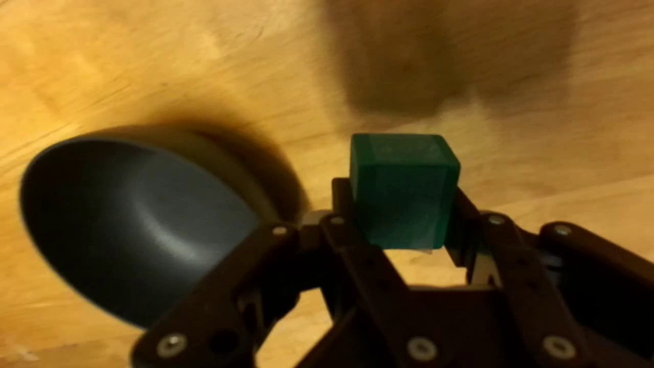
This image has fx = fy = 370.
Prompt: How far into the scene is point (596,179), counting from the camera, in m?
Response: 0.233 m

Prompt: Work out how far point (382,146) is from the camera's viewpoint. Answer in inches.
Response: 5.9 in

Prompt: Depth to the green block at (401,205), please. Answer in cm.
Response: 14.1 cm

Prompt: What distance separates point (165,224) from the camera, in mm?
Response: 305 mm

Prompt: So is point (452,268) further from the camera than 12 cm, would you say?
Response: Yes

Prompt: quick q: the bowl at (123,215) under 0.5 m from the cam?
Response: Yes

